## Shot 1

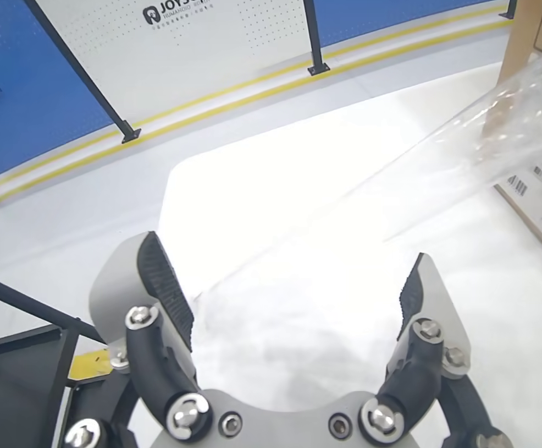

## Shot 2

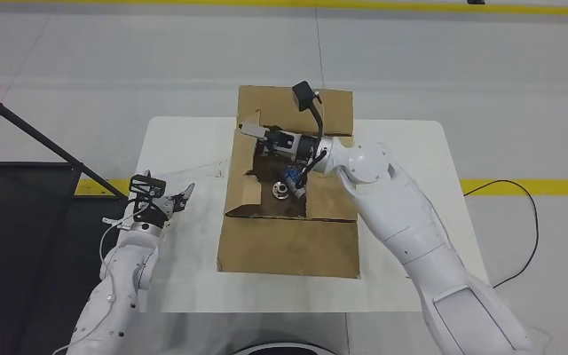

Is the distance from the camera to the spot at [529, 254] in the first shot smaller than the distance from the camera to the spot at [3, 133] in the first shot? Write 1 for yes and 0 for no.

1

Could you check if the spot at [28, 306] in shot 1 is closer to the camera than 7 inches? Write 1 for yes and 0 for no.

0

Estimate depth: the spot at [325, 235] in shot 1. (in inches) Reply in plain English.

9.1 inches.

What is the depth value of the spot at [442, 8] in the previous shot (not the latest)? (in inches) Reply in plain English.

It's roughly 68.8 inches from the lens.

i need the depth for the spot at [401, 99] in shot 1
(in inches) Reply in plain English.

Roughly 12.9 inches from the viewpoint.

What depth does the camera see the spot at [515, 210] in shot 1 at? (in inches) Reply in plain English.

I'd estimate 7.4 inches.

